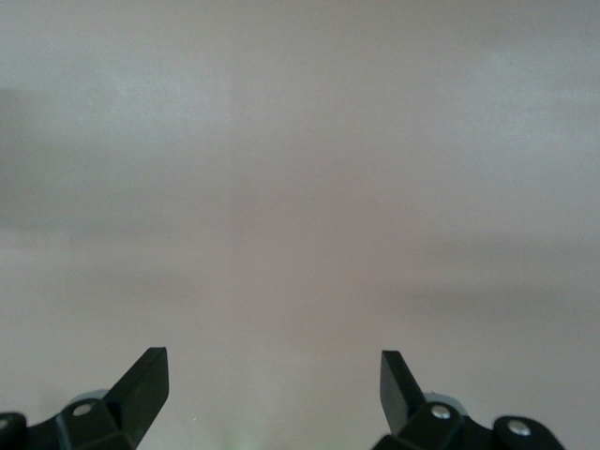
The spot at pixel (176,244) is at a depth of fifty-seven centimetres.
The spot at pixel (342,427) sits sixty-two centimetres from the camera.
From the lens, the spot at pixel (80,423) is about ten centimetres away.
The camera is separated from the spot at pixel (32,66) by fifty-three centimetres.
Seen from the camera, the spot at pixel (174,85) lies at a depth of fifty-two centimetres.
The z-distance from the camera to the spot at pixel (331,397) is sixty-one centimetres.
The real-world distance between the spot at pixel (32,66) and the spot at pixel (331,397) is approximately sixty-nine centimetres.
In the real scene, the spot at pixel (174,85) and the spot at pixel (176,244) are separated by twenty-four centimetres, point to point.
